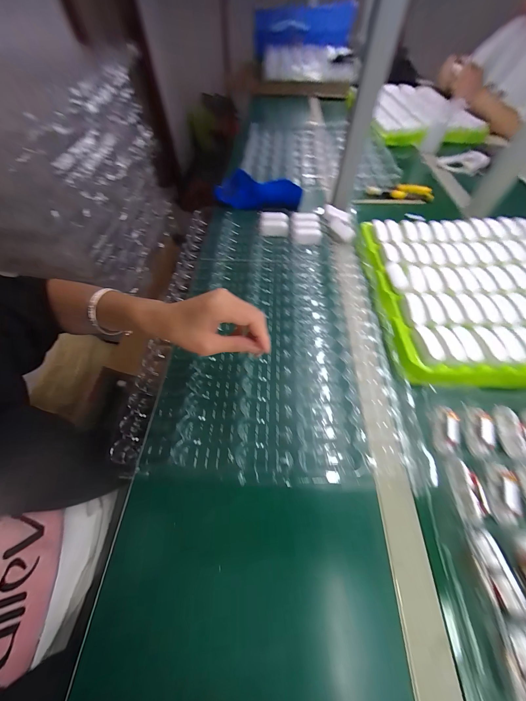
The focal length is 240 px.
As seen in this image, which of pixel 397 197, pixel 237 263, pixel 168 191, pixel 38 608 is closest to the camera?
pixel 38 608

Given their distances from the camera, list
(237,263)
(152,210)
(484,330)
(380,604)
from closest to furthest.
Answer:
(380,604), (484,330), (237,263), (152,210)

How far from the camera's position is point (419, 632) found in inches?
8.95

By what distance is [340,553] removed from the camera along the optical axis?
0.266 meters

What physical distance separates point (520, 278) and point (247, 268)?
49.9 cm

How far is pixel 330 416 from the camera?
0.329 meters

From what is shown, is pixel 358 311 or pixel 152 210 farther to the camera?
pixel 152 210

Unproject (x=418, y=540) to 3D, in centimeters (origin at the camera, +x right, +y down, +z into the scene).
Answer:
(17.2, 21.0, 26.1)

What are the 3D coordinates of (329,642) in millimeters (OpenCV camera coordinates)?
(65, 285, 230)

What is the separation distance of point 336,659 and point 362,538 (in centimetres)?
10.1

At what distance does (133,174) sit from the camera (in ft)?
2.608

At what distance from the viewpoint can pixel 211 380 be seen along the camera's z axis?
35.9cm

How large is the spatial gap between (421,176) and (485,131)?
0.298m

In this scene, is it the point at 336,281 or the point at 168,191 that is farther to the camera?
the point at 168,191

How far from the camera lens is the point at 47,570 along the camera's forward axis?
8.32 inches

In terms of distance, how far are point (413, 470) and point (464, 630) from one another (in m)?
0.136

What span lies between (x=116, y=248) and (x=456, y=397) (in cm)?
91.4

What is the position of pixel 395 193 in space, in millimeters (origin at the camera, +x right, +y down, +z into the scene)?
(359, -425, 638)

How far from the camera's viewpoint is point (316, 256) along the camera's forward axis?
51.3cm

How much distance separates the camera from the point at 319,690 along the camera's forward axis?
21.0cm

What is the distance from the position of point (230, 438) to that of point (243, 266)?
340 mm

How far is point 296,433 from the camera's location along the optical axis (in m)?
0.319

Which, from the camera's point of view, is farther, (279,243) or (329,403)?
(279,243)
